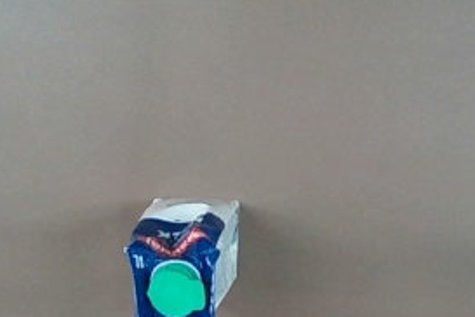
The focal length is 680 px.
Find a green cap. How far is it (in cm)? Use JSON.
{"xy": [178, 293], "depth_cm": 40.9}
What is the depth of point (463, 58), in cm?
56.3
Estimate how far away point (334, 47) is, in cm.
56.4
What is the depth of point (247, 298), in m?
0.600
